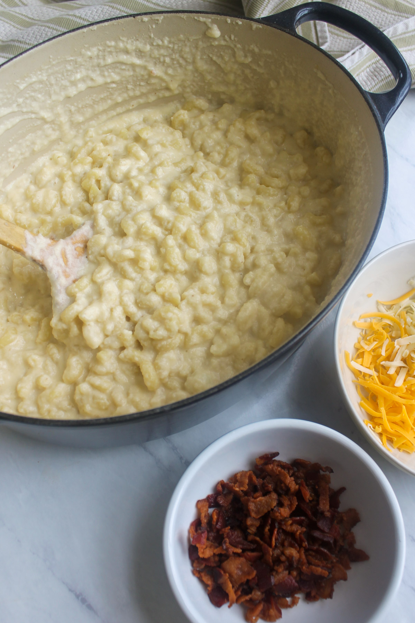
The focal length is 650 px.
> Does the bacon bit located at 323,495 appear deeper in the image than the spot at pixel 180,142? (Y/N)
N
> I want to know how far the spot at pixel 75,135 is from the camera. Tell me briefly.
Somewhere near 469 millimeters.
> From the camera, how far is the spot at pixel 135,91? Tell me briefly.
468 millimeters from the camera.
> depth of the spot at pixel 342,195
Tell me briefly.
The depth is 424 millimeters.
